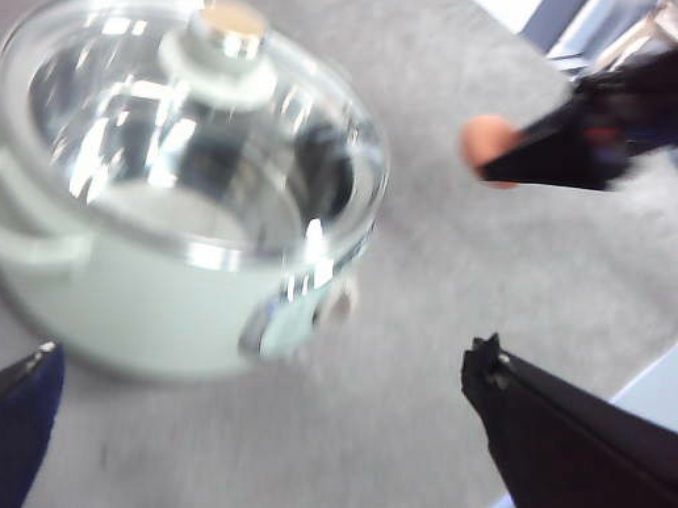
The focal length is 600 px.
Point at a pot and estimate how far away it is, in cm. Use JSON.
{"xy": [167, 281], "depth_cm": 29.7}
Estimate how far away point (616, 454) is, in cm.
8.5
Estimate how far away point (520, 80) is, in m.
0.888
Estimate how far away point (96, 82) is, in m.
0.400
